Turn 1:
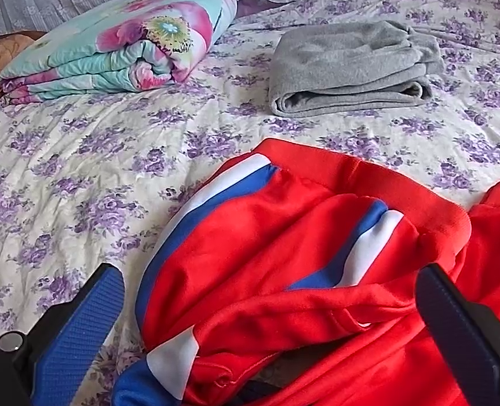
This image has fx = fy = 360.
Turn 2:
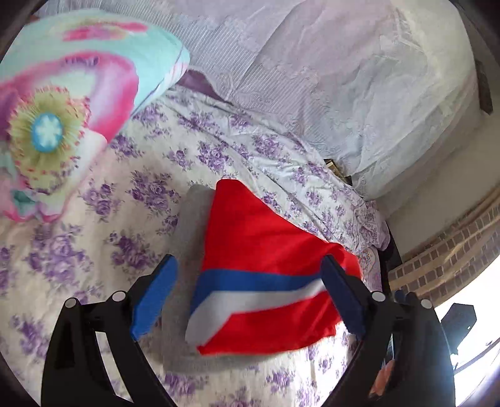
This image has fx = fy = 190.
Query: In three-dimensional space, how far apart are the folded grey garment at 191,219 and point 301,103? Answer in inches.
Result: 15.0
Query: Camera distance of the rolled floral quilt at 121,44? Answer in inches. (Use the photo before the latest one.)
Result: 20.6
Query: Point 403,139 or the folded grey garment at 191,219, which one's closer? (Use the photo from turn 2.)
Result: folded grey garment at 191,219
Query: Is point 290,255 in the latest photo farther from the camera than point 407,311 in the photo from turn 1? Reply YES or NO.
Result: YES
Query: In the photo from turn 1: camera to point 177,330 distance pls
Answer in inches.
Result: 7.7
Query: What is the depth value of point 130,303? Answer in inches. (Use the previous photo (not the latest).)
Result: 9.3
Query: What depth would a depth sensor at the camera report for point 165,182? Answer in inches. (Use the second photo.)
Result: 10.7
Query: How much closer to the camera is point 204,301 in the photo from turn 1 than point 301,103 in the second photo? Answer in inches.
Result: 8.1
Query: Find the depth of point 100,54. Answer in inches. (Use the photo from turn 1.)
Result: 21.3
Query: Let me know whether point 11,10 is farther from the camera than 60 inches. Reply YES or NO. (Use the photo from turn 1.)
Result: NO
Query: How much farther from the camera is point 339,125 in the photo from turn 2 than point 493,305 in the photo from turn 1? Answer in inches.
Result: 10.2
